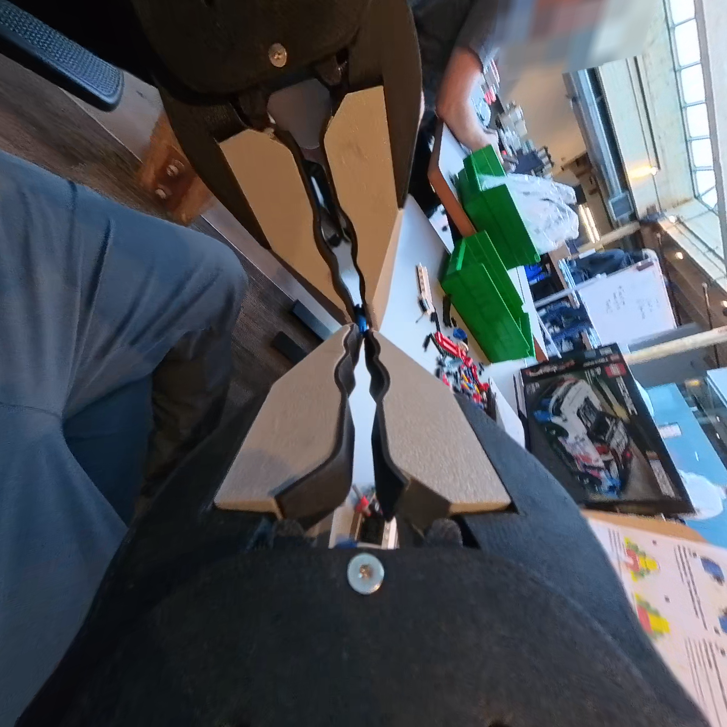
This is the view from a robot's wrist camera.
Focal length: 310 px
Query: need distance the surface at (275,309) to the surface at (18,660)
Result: 108.7 cm
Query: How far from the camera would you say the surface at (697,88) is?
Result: 453.6 cm
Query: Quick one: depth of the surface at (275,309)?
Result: 120.6 cm
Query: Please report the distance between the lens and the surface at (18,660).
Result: 20.8 cm
